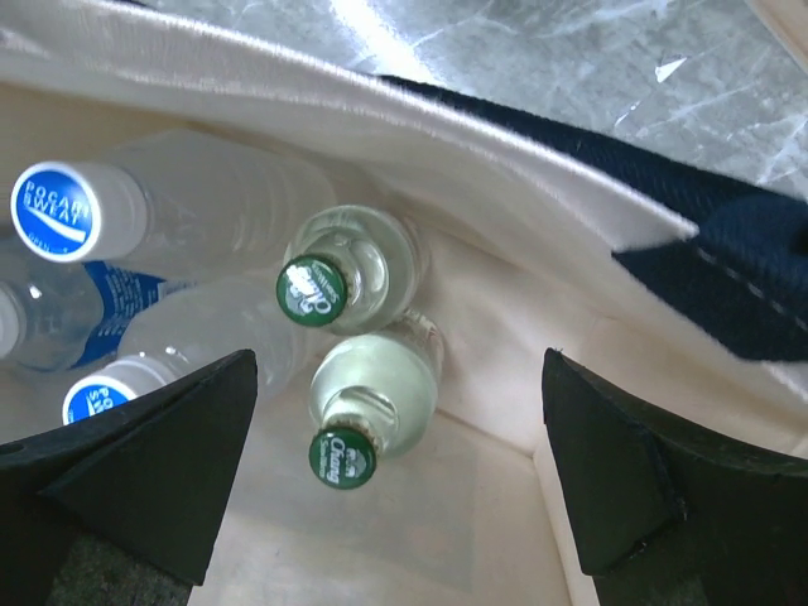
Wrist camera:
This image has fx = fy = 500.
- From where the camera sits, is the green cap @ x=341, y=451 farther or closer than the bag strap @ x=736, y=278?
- Farther.
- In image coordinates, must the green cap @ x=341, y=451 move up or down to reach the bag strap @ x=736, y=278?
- Up.
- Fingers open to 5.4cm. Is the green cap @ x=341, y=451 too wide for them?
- No.
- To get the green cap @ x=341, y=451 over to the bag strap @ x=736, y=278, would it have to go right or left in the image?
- Right.
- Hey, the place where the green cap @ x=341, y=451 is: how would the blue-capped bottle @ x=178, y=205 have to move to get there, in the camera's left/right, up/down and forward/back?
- 5.9cm right / 9.3cm down / 1.0cm forward.
